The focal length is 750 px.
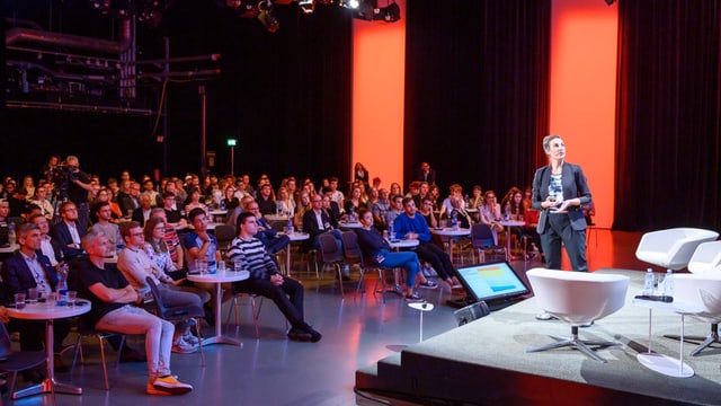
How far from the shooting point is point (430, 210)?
11.1m

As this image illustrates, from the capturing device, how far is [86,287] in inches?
213

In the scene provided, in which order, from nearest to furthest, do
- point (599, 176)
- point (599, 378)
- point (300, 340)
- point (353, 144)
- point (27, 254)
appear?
point (599, 378)
point (27, 254)
point (300, 340)
point (599, 176)
point (353, 144)

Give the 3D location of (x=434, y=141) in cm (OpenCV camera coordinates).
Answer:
(172, -143, 1759)

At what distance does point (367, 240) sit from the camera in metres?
8.64

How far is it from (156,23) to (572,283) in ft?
43.4

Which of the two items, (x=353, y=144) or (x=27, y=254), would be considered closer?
(x=27, y=254)

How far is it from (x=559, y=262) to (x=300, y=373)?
8.35 ft

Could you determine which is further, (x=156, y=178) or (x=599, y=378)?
(x=156, y=178)

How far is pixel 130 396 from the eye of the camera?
5148 millimetres

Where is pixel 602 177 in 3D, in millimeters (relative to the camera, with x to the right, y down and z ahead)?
(5086, -534, 15867)

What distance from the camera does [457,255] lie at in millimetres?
12383

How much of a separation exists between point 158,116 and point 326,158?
4.41 m

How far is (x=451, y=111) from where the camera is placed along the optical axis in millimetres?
17406

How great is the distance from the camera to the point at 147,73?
1820 centimetres

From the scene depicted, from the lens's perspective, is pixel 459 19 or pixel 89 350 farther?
pixel 459 19

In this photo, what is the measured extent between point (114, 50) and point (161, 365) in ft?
46.0

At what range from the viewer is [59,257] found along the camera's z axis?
290 inches

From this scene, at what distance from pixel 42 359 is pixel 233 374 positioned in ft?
4.65

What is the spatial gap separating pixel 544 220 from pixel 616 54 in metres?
10.2

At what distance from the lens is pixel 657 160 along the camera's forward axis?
15234 millimetres

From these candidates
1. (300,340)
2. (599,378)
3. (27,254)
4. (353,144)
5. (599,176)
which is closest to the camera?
(599,378)

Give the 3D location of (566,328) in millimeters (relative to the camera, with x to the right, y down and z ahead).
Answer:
(1539, 941, 5645)
